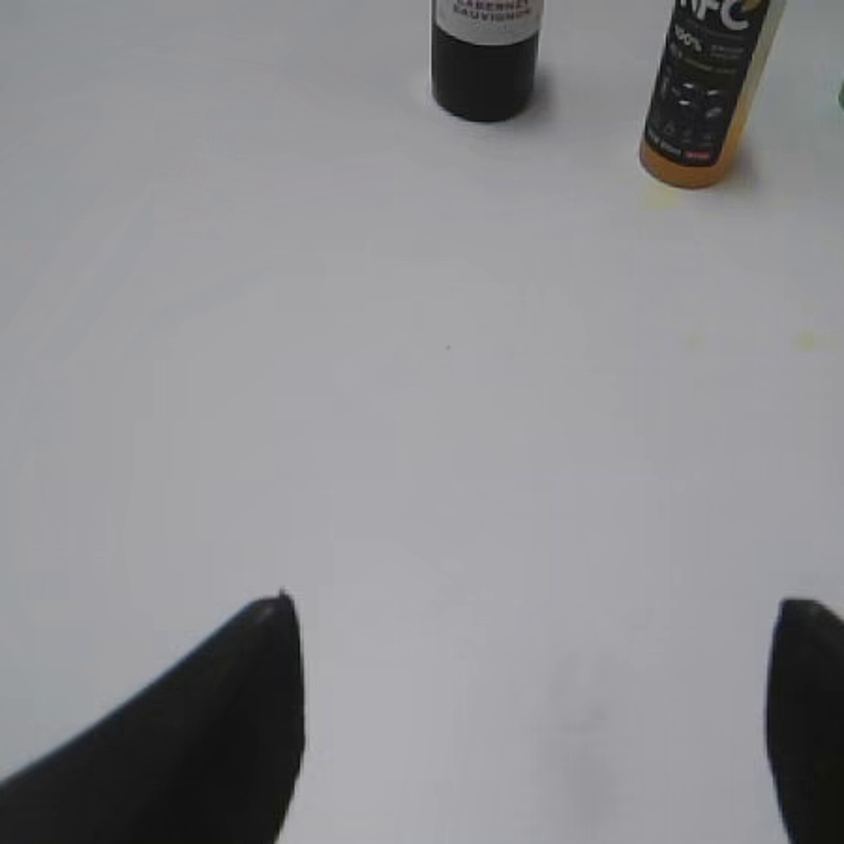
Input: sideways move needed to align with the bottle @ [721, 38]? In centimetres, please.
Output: 9.2 cm right.
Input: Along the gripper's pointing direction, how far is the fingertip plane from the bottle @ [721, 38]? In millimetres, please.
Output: 385 mm along the approach axis.
